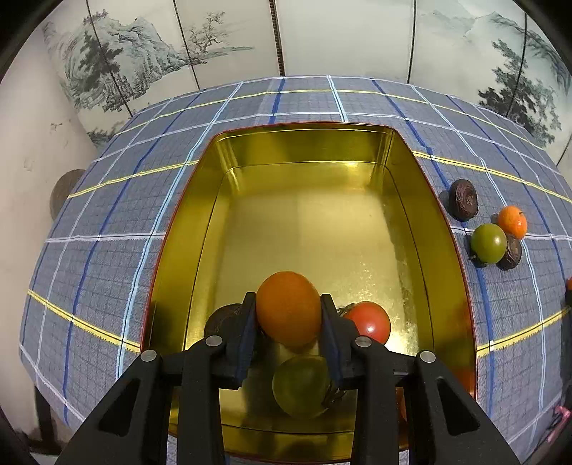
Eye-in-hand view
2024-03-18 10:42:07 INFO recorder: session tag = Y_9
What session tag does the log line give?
Y_9
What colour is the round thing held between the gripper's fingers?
Orange
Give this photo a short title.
Gripper holding a fruit over a tin
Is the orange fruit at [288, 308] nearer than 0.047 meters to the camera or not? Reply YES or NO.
NO
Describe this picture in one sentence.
A black gripper holds a round fruit over an open tin with more small fruits in it, on a table with a striped cloth.
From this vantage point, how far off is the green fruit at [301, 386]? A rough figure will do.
0.09 meters
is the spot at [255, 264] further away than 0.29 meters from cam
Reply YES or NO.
NO
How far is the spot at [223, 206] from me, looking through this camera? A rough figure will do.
0.20 meters
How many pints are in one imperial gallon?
8 pints
